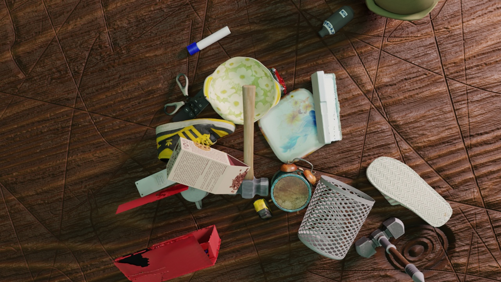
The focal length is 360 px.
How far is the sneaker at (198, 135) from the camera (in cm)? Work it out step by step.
Edge pixels: (157, 152), (234, 124)
Actual size parallel to the image plane ≈ 23.2 cm
Size in pixels = √((234 - 157)² + (152 - 124)²) = 82 px
Depth = focal length · actual size / size in pixels = 360 · 23.2 / 82 = 101.9 cm
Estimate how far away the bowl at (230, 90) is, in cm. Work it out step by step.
Edge pixels: (216, 112), (267, 68)
Actual size parallel to the image plane ≈ 19.6 cm
Size in pixels = √((267 - 216)² + (112 - 68)²) = 67 px
Depth = focal length · actual size / size in pixels = 360 · 19.6 / 67 = 105.3 cm
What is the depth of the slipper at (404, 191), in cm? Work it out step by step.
Edge pixels: (374, 159), (443, 224)
Actual size parallel to the image plane ≈ 27.3 cm
Size in pixels = √((443 - 374)² + (224 - 159)²) = 95 px
Depth = focal length · actual size / size in pixels = 360 · 27.3 / 95 = 103.5 cm
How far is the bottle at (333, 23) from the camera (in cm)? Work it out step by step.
Edge pixels: (319, 36), (352, 9)
Actual size parallel to the image plane ≈ 12.0 cm
Size in pixels = √((352 - 319)² + (36 - 9)²) = 43 px
Depth = focal length · actual size / size in pixels = 360 · 12.0 / 43 = 100.5 cm
